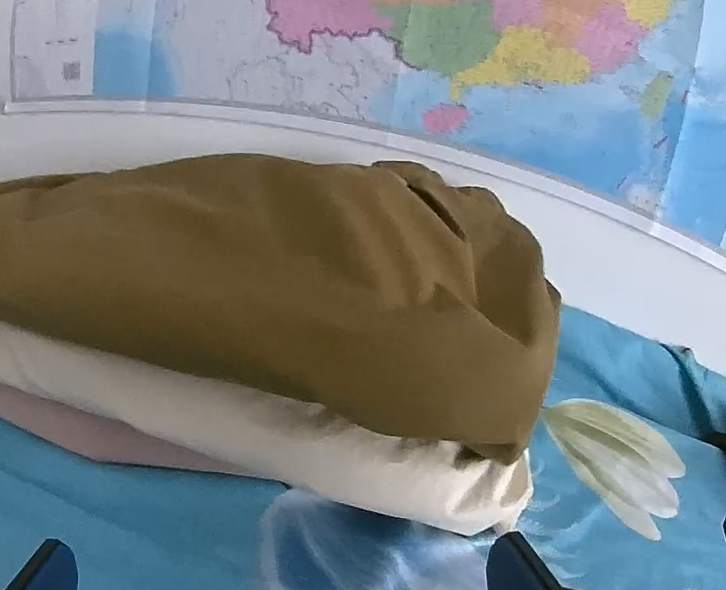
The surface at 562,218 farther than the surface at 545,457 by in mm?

About 104 mm

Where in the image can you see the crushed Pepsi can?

No crushed Pepsi can in this image

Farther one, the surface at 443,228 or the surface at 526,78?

The surface at 526,78

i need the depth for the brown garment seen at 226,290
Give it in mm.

About 213 mm

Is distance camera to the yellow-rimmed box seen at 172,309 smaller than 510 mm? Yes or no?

Not found

